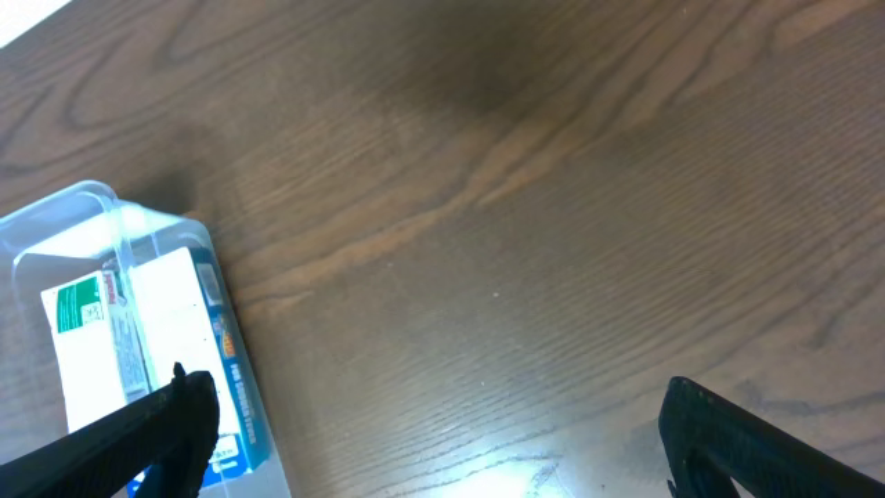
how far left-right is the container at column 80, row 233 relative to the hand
left: 25.9 centimetres
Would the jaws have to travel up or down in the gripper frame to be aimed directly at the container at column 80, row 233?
down
